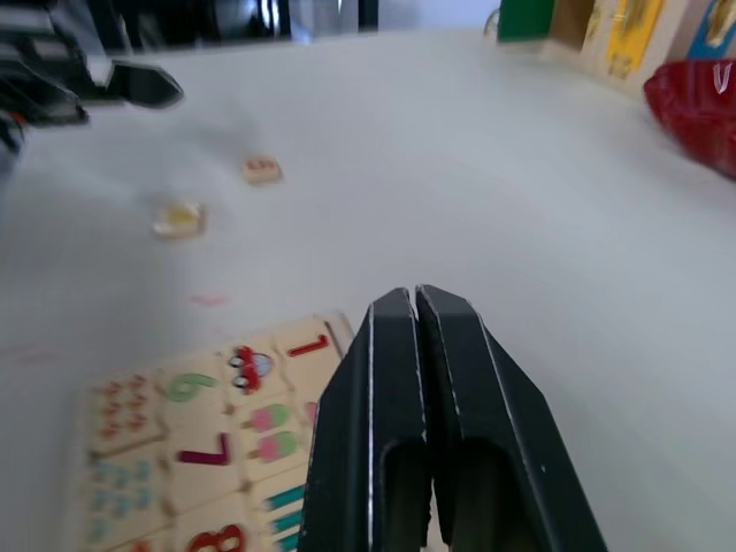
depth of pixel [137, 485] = 176 millimetres
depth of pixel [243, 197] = 335 millimetres
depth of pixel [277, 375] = 214 millimetres
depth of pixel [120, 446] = 189 millimetres
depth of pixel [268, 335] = 234 millimetres
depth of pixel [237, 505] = 170 millimetres
